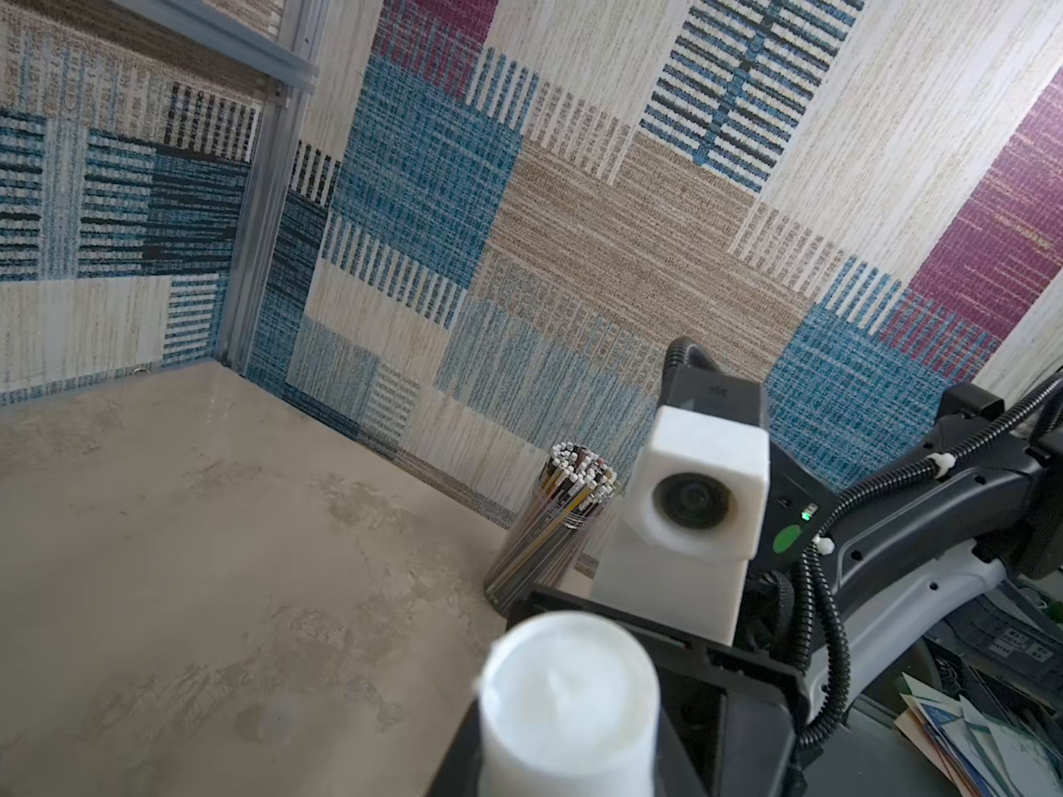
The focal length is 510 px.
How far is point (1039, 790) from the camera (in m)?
0.69
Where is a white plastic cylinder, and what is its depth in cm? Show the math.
Position in the image: (567, 680)
Opposite edges: (483, 756), (653, 760)
Apparent span = √((653 - 483)² + (760 - 756)²) = 170 px
True span ≈ 2.1 cm
Distance from the camera = focal length × true span / apparent span = 510 × 2.1 / 170 = 6.3 cm
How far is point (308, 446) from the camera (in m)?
0.66
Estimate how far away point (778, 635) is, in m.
0.26
